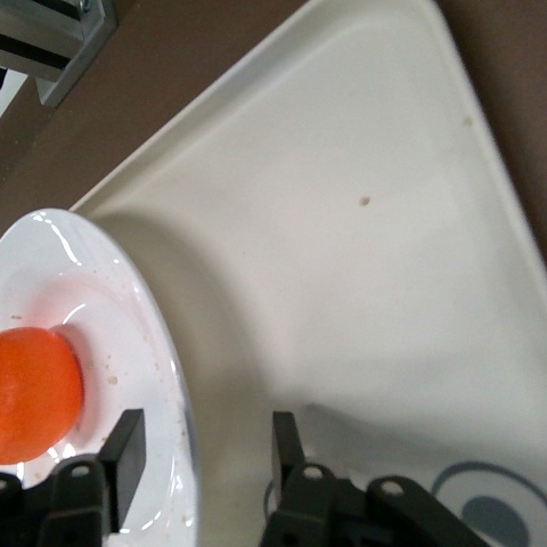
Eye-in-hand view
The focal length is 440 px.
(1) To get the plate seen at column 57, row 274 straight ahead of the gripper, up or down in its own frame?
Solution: Up
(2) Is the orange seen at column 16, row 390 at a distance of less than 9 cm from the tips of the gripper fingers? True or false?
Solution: False
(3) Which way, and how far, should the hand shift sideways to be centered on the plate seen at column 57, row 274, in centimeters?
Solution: Left: 8.7 cm
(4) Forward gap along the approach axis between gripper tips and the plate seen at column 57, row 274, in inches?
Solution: Around 3.3 in
